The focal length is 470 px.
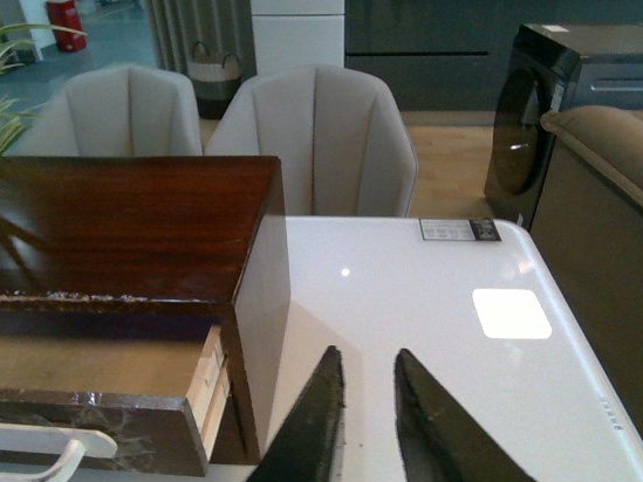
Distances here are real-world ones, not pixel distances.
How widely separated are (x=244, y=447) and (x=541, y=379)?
1.170ft

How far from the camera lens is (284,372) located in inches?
21.79

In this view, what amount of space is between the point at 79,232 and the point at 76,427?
0.606 ft

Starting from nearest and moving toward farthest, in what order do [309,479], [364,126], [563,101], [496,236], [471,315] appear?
1. [309,479]
2. [471,315]
3. [496,236]
4. [364,126]
5. [563,101]

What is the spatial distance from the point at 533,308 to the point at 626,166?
796 millimetres

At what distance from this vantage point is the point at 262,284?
1.442ft

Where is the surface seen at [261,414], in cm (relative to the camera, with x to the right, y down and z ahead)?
(-5.7, 16.5, 43.6)

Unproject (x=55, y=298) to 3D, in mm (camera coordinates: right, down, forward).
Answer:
(-191, 42, 333)

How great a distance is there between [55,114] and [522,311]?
108.8cm

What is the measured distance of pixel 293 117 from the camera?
1162 millimetres

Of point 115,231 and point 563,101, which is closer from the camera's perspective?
point 115,231

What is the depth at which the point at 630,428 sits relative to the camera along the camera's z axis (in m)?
0.484

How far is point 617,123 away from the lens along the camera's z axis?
1.326m

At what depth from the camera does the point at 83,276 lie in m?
0.353

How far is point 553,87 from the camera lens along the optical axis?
5.530 feet

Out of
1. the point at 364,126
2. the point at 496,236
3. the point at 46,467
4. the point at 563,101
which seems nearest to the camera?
the point at 46,467

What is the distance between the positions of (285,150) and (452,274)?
0.618 metres

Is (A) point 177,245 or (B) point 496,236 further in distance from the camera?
(B) point 496,236

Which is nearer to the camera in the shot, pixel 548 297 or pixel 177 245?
pixel 177 245

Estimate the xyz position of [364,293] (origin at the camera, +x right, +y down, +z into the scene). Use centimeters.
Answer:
(6.4, 7.7, 68.4)

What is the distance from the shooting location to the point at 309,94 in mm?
1151

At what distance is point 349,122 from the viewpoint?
1.130 meters

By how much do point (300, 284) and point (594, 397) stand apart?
0.405 meters
